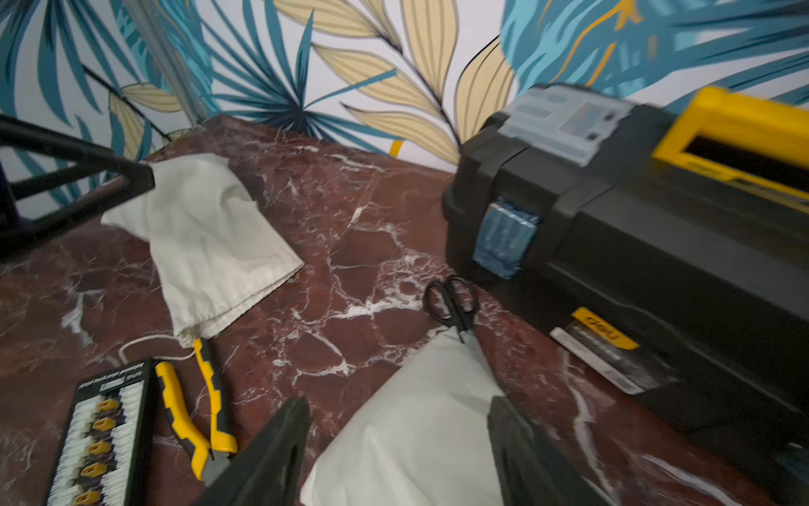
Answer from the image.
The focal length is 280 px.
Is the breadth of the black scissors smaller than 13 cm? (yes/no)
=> Yes
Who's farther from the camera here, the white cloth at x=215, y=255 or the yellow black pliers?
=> The white cloth
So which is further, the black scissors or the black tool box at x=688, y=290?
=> The black scissors
